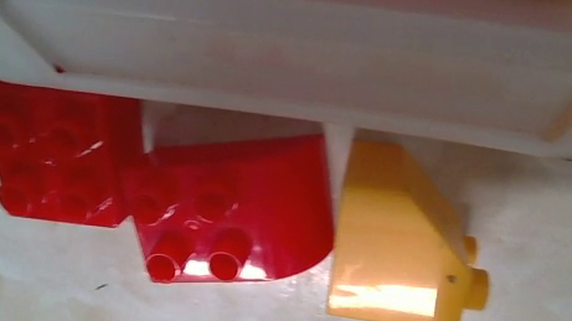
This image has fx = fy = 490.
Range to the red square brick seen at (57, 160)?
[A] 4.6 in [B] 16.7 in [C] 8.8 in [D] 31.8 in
[A]
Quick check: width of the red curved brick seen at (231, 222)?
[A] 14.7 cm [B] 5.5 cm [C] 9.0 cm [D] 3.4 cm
[D]
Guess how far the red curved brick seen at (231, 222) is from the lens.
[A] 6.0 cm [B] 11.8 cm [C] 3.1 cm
[B]
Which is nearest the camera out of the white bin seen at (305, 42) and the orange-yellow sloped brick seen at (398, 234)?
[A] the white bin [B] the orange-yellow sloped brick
[A]
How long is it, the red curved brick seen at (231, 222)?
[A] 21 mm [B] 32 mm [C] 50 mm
[C]
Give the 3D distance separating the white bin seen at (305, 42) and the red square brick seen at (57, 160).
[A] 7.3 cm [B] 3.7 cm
[A]
